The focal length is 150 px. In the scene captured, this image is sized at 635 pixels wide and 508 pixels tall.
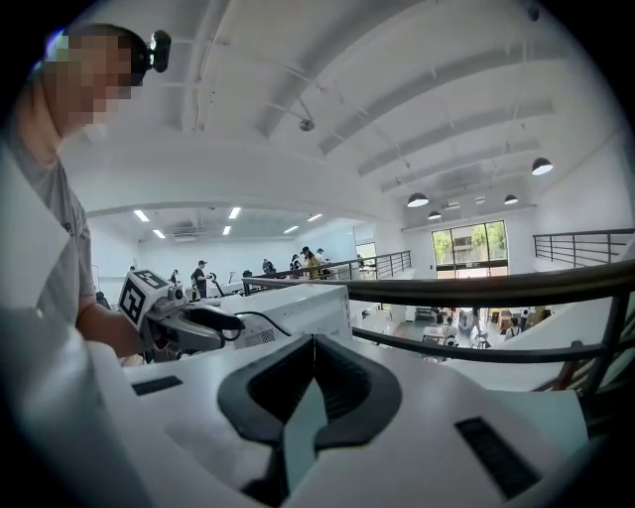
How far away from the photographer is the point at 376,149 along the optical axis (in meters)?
3.160

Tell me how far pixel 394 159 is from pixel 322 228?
352.3cm

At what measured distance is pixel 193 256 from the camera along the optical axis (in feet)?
15.884

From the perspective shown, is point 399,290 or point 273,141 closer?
point 399,290

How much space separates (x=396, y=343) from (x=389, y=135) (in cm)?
399.7

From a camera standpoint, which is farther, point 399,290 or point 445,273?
point 445,273

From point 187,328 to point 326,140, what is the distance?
377.4 centimetres

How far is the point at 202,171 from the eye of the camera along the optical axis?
172.9cm

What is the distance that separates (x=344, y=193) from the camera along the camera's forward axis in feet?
12.094

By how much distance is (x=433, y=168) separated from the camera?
3.541 meters

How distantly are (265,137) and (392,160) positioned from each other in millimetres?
3117

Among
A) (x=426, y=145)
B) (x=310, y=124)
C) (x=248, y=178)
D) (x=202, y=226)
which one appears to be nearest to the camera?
(x=310, y=124)

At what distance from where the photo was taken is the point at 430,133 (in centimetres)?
243.3

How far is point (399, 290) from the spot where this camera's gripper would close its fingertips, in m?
0.419

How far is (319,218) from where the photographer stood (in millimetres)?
5618

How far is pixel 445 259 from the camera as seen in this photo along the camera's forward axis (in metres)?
5.584

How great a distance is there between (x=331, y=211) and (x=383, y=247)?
109.02 inches

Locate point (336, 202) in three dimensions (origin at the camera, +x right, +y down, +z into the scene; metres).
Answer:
(0.454, -1.280, 3.451)

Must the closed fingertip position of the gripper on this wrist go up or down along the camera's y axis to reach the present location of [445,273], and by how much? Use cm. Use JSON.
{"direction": "down", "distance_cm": 71.3}

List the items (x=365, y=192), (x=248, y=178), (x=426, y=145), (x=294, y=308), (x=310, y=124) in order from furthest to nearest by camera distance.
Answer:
1. (x=365, y=192)
2. (x=426, y=145)
3. (x=248, y=178)
4. (x=310, y=124)
5. (x=294, y=308)

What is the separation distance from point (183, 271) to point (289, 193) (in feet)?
17.079

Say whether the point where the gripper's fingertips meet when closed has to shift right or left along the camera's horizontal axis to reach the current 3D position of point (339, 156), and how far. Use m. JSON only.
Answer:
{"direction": "right", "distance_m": 0.556}

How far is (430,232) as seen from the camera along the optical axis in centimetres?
595.9

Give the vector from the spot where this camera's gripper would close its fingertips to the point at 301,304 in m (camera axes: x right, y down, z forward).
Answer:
(-0.043, 0.090, 0.332)

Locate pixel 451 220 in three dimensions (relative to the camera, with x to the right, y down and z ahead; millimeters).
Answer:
(5493, -1467, 4861)

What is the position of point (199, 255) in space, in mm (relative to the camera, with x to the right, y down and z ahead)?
(-4589, -40, 4976)

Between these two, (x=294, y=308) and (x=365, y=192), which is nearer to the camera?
(x=294, y=308)
